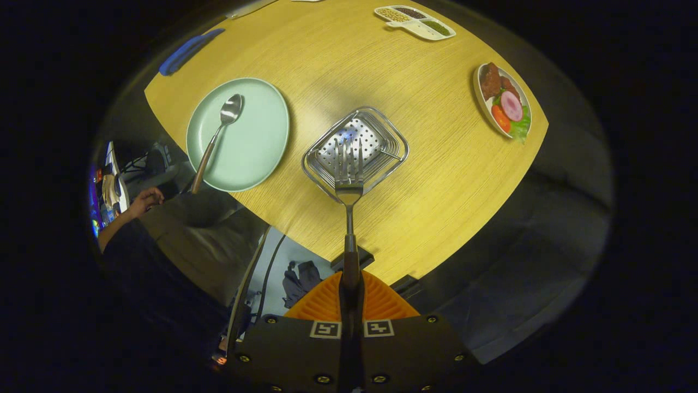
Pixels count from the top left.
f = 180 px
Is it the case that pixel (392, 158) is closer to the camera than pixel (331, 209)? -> Yes.
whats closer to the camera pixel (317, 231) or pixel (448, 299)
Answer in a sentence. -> Looking at pixel (317, 231) and pixel (448, 299), the camera sits closer to pixel (317, 231).
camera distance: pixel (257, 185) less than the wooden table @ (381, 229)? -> Yes.
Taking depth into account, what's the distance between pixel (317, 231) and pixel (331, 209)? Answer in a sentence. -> Pixel (331, 209) lies at a distance from pixel (317, 231) of about 5.4 centimetres.
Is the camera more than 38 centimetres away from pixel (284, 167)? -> No.
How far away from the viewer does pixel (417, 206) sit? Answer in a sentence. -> Looking through the camera, pixel (417, 206) is about 29.1 centimetres away.
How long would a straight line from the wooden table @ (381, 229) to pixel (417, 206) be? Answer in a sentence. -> distance from the wooden table @ (381, 229) to pixel (417, 206) is roughly 7.8 centimetres
